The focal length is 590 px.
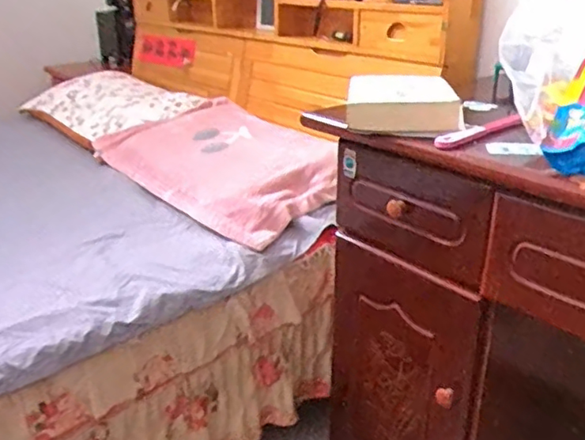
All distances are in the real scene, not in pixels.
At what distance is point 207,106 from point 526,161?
1314mm

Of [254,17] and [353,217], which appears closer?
[353,217]

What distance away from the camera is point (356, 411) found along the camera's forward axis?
1122 millimetres

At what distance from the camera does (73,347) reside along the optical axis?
923mm

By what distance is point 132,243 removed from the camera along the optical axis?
4.066ft

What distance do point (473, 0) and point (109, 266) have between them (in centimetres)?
95.9

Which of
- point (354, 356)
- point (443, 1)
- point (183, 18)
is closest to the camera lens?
point (354, 356)

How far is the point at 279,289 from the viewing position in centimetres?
114.9

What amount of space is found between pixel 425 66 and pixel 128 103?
994 mm

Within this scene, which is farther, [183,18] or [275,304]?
[183,18]

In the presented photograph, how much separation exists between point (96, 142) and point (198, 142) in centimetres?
30.9

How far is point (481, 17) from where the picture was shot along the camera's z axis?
4.369ft

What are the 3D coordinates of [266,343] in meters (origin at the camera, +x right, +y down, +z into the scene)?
(-0.051, 0.248, 1.181)

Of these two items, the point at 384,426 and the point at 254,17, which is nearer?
the point at 384,426

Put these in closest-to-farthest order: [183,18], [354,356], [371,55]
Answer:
[354,356], [371,55], [183,18]

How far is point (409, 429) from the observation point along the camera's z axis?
3.276 feet

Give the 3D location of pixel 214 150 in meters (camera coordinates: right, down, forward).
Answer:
(-0.211, -0.188, 1.601)

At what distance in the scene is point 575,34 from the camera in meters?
0.78

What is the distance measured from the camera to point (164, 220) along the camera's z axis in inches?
51.40

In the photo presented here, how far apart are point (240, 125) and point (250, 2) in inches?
20.68

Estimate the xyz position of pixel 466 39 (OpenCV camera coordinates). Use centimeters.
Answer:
(38.8, -40.2, 131.7)

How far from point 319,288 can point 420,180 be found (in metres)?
0.35

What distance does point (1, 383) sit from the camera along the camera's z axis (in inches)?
33.66
